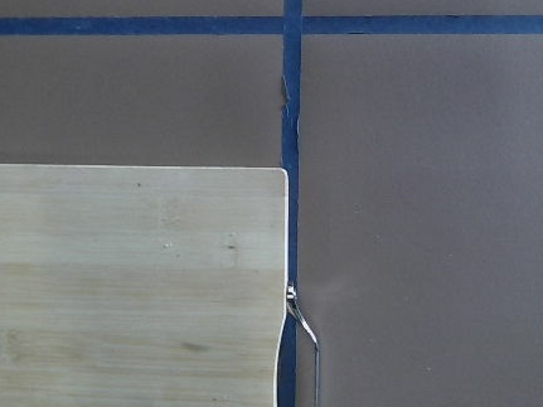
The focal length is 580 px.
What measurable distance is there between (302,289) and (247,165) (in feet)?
0.253

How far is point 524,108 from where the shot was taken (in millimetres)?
318

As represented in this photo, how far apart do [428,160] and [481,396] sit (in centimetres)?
13.6

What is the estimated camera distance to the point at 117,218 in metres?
0.327

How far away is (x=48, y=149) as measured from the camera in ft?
1.124

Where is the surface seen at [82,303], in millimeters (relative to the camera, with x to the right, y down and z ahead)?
(-105, 55, 330)

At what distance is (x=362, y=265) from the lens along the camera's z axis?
329mm

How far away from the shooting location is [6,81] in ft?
1.127

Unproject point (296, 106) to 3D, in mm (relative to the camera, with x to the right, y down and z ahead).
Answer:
(14, -55, 329)

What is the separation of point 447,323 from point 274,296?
0.327 ft

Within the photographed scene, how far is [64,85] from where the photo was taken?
1.117 ft

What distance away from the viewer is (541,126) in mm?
318

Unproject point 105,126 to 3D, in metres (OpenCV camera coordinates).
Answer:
(-0.096, -0.044, 0.339)

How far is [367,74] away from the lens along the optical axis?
0.325 m

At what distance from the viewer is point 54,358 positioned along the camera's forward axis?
1.090 feet

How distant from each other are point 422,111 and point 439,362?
0.465ft

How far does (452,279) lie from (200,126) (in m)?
0.167

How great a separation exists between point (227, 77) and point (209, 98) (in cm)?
1.6
